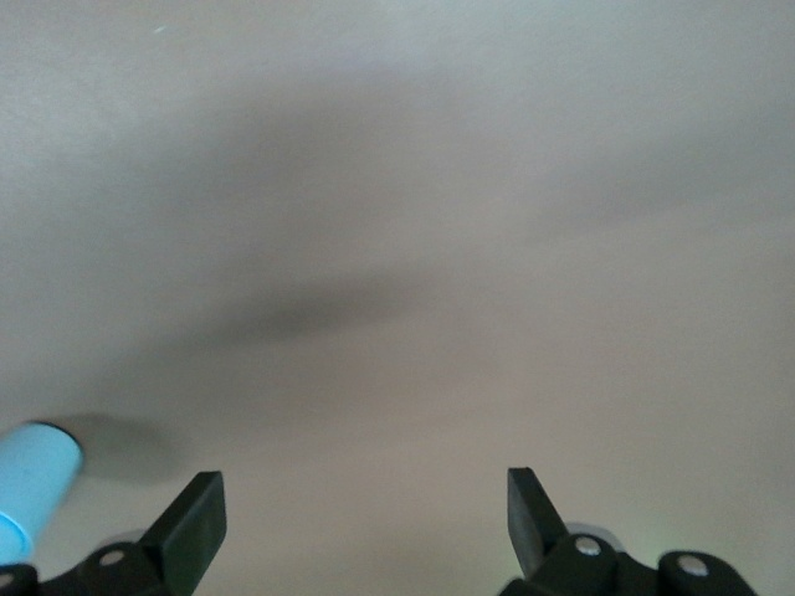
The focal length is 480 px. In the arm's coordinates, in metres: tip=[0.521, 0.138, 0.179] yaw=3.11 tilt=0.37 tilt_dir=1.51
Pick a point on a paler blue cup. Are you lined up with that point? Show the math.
Paler blue cup: pixel (40, 453)
Going straight down, the gripper lands at: (385, 261)
Gap right in the picture ≈ -0.269 m
Gap up in the picture ≈ -0.148 m
Picture right, in the arm's axes = (cos(yaw), sin(yaw)) = (cos(3.11), sin(3.11)) = (-1.000, 0.032)
Picture up, in the arm's axes = (-sin(yaw), cos(yaw)) = (-0.032, -1.000)
Move = gap right × picture right + gap up × picture up = -0.269 × (-1.000, 0.032) + (-0.148) × (-0.032, -1.000) = (0.274, 0.139) m
Goal = tip + move = (0.521, 0.138) + (0.274, 0.139) = (0.795, 0.277) m
Distance to move = √(0.274² + 0.139²) = 0.307 m
Lined up (within 0.02 m)? 0.307 ≥ 0.02, so no
